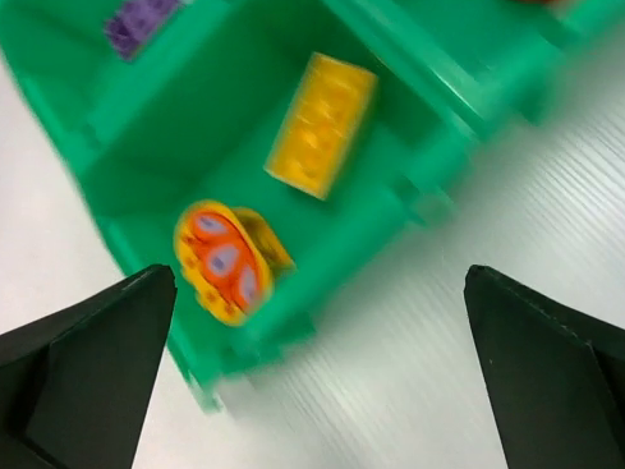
- The point at 28,47 is how far from the camera in inches? A rough figure will do. Digits only.
= 11
- Estimate depth: the point at 174,339. Report lengths in inches. A rough figure will do. Digits only.
= 9
- Tell me the distance between the camera and the point at 579,93. Report lengths in inches. A rough figure will do. Digits only.
= 9
- How far off is the point at 150,134 from whoever took this picture in inches? A rough figure will do. Digits only.
= 9
- The point at 579,93 from the point at 261,307, distance in inches? A rough figure will do. Digits only.
= 7
- Is the point at 261,307 nearer to the camera than the point at 344,320, or the other way round?
= point at 261,307
